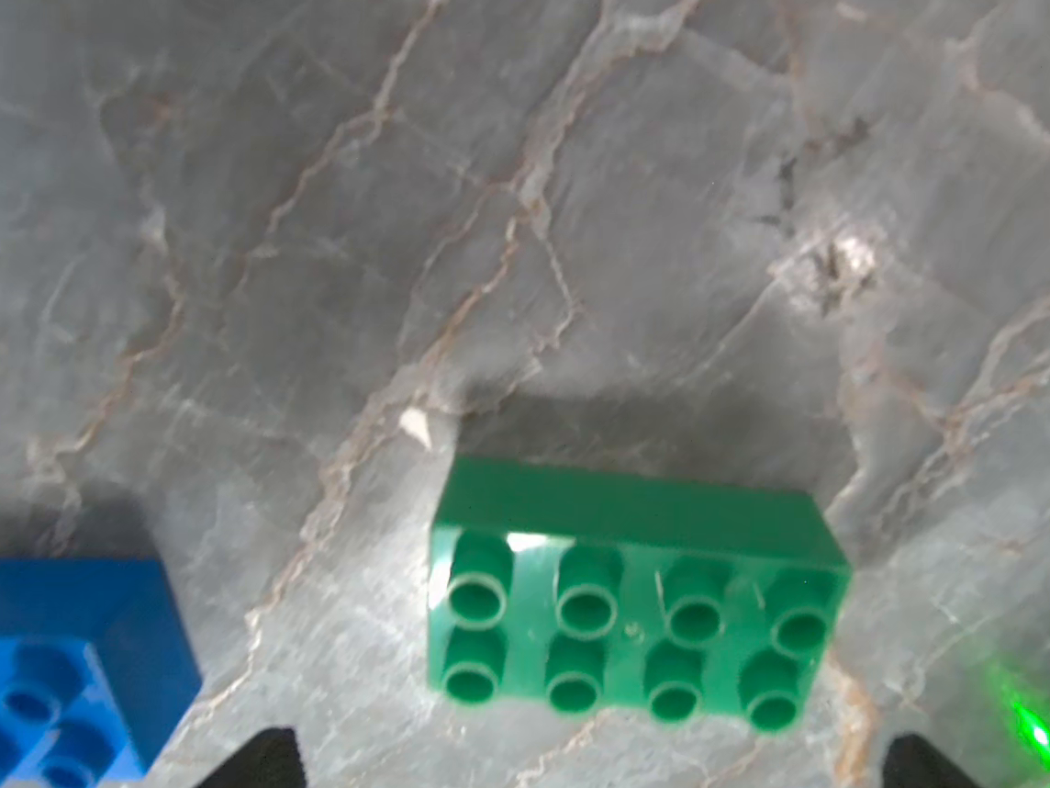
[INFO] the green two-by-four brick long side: 0.061 metres
